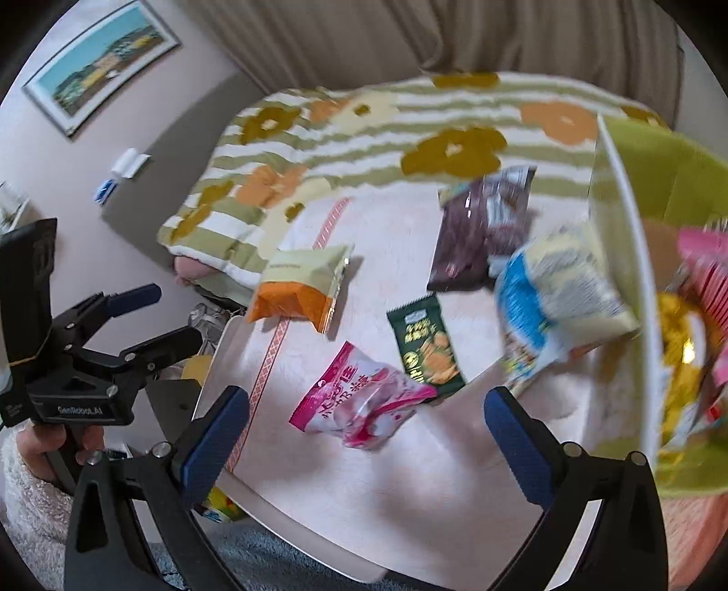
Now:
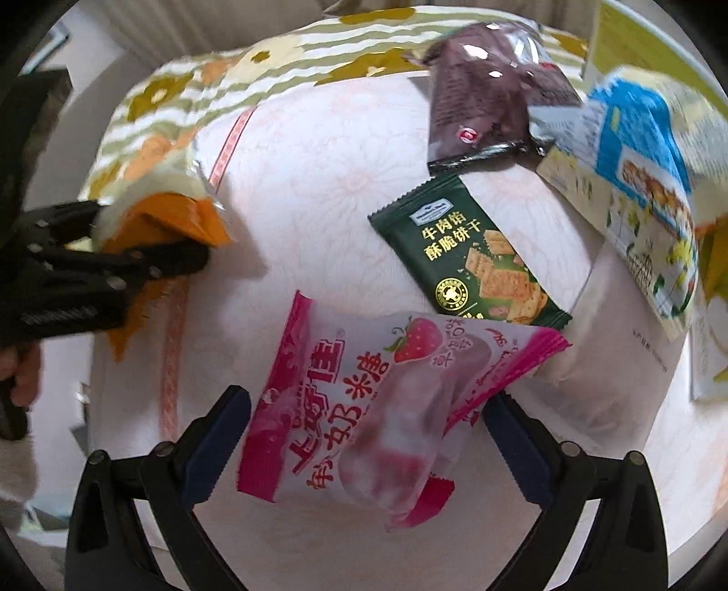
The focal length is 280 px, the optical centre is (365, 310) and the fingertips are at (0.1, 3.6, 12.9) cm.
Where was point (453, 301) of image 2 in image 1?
[409, 363]
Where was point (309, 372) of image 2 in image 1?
[340, 377]
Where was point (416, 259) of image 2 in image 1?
[400, 339]
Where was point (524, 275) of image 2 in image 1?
[447, 359]
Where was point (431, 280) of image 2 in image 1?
[403, 351]
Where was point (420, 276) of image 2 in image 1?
[400, 347]
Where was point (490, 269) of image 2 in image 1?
[431, 352]
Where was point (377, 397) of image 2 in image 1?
[358, 392]
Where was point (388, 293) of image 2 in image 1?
[385, 352]
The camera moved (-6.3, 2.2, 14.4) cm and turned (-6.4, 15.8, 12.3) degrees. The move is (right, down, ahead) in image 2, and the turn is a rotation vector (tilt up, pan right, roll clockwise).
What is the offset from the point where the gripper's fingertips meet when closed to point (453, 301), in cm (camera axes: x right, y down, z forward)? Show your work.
Match in image 1: (409, 363)
Lens distortion: small
With the camera's turn undone = (409, 363) rotated by (6.4, -15.8, -12.3) degrees = (338, 329)
Parallax in x = 338 − 453 = -115 px
Pixels from centre = 338 − 365 = -27 px
Depth = (focal length × move right − pixels from centre × move ahead) ÷ parallax = (280 × (-6.3) − (-27) × 14.4) ÷ (-115) = (-1764 − (-388.8)) ÷ (-115) = -1375.2 ÷ (-115) = 12.0 cm
Right of the camera ≈ 3.9 cm
Down from the camera ≈ -0.4 cm
From the fingertips = (right, down, depth) − fingertips = (3.9, -0.4, 12.0) − (0.1, 3.6, 12.9) = (3.8, -4.0, -0.9) cm
Is that point where the fingertips would close? no
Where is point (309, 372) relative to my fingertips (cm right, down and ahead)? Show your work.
Match in image 1: (340, 377)
Lens distortion: small
With the camera's turn undone = (340, 377) rotated by (6.4, -15.8, -12.3) degrees = (273, 360)
Parallax in x = 273 − 309 = -36 px
Pixels from centre = 273 − 365 = -92 px
Depth = (focal length × move right − pixels from centre × move ahead) ÷ parallax = (280 × (-6.3) − (-92) × 14.4) ÷ (-36) = (-1764 − (-1324.8)) ÷ (-36) = -439.2 ÷ (-36) = 12.2 cm
Right of the camera = (x − centre x) × depth ÷ focal length = (309 − 365) × 12.2 ÷ 280 = -2.4 cm
Down from the camera = (y − centre y) × depth ÷ focal length = (372 − 310) × 12.2 ÷ 280 = 2.7 cm
From the fingertips = (right, down, depth) − fingertips = (-2.4, 2.7, 12.2) − (0.1, 3.6, 12.9) = (-2.5, -0.9, -0.7) cm
Is that point where the fingertips would close? maybe
